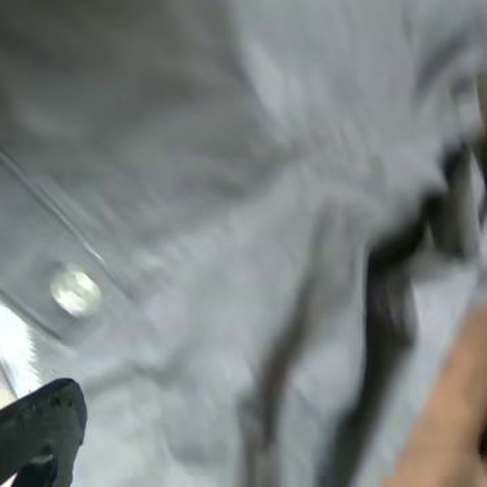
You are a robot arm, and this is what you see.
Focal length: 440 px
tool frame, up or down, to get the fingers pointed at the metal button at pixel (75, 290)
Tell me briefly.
Go down.
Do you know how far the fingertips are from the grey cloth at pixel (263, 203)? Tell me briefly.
My estimate: 166mm.
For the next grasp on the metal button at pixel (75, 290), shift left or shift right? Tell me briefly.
Pretty sure it's left.
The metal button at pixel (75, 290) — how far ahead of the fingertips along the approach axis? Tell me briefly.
Something like 90mm.
